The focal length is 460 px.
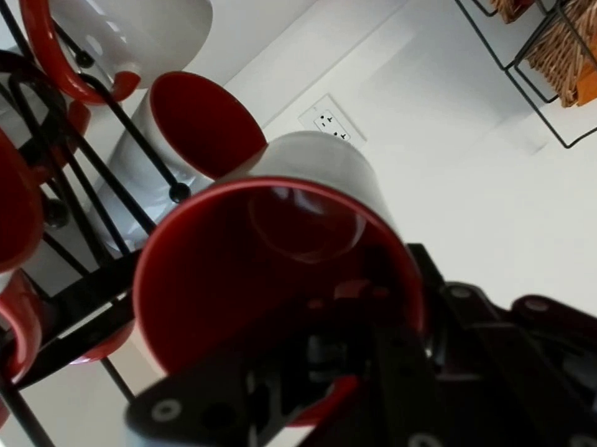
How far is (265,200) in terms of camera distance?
8.37 inches

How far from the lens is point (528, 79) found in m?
0.699

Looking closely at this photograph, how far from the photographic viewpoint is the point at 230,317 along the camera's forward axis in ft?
0.586

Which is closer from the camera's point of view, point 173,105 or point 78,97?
point 78,97

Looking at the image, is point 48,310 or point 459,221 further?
point 459,221

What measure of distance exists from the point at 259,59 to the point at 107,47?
0.556 m

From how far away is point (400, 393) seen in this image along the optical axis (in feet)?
0.265

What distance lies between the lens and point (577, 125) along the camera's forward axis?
726 millimetres

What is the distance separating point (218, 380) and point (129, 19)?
24.2cm

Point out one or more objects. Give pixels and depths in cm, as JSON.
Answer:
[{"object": "white red-lined cylindrical mug", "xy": [280, 260], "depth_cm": 21.5}]

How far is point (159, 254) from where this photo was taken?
5.56 inches

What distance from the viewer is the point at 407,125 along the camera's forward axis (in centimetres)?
78.1

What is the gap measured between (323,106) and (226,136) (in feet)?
1.673

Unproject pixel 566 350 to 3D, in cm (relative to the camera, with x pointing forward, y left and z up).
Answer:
(10.9, -6.5, -3.1)

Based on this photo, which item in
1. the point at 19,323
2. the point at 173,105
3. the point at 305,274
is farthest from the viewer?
the point at 173,105

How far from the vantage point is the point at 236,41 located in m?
0.717

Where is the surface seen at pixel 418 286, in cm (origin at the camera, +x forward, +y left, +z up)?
(12.8, -3.4, -1.8)

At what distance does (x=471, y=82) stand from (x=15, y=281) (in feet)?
2.514
